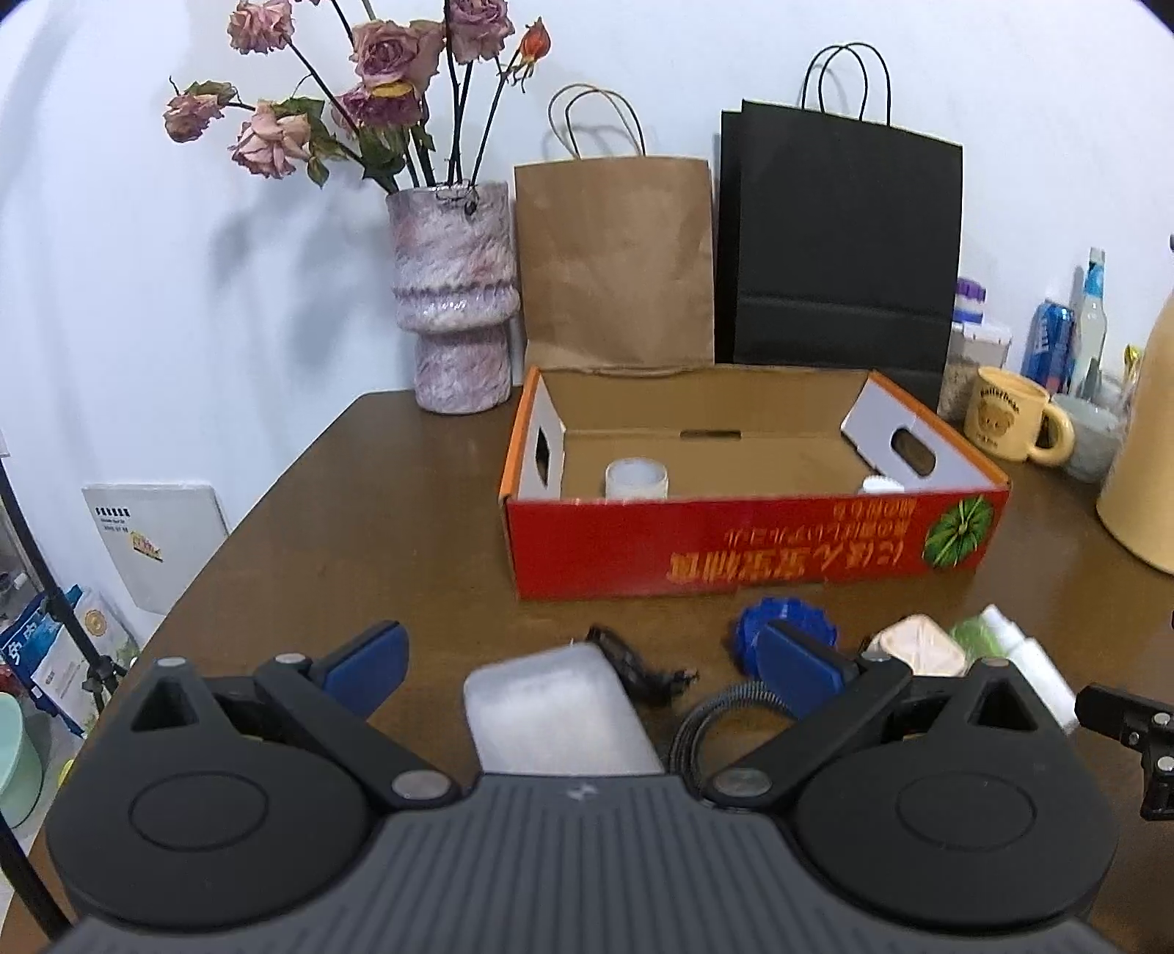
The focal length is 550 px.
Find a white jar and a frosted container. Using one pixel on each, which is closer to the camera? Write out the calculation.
White jar: at (636, 478), depth ≈ 39.4 cm
Frosted container: at (557, 708), depth ≈ 20.5 cm
Comparison: 20.5 < 39.4
Answer: frosted container
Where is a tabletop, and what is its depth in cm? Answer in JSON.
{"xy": [382, 514], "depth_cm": 40.7}
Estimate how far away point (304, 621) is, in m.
0.303
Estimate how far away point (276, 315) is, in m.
0.632
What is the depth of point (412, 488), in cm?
44.2
